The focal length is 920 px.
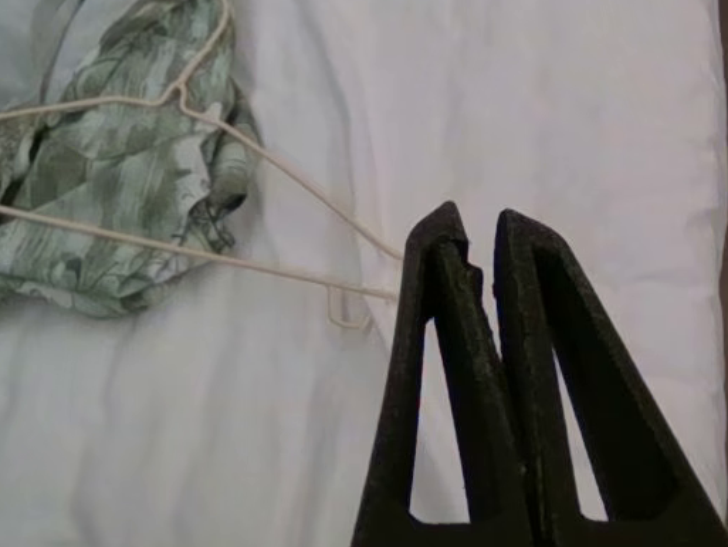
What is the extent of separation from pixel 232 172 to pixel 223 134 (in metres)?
0.03

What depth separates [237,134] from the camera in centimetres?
63.4

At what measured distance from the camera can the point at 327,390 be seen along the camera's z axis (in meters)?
0.57

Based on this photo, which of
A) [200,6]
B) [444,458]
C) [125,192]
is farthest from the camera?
[200,6]

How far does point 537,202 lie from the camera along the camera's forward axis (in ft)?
1.99

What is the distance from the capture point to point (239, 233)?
61.9 centimetres

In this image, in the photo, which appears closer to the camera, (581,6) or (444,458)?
(444,458)

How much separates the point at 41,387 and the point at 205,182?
0.16 meters

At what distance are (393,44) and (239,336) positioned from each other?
25.2cm

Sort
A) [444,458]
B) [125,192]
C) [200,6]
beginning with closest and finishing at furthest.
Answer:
1. [444,458]
2. [125,192]
3. [200,6]

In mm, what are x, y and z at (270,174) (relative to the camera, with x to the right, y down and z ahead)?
(-64, -69, 639)

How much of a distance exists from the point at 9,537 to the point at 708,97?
559 mm

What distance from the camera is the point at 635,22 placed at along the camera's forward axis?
68.6cm

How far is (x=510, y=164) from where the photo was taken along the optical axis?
63.3 centimetres

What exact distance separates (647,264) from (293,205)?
0.794ft

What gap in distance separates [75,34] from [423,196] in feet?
0.88

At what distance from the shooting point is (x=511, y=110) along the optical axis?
2.141 ft

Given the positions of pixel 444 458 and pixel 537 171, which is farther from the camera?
pixel 537 171

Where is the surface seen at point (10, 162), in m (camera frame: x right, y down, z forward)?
(-0.228, -0.072, 0.604)

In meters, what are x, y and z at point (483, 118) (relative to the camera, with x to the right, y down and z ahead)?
(0.086, -0.111, 0.650)

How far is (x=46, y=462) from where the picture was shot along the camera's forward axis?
0.56 meters

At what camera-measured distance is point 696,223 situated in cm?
61.3
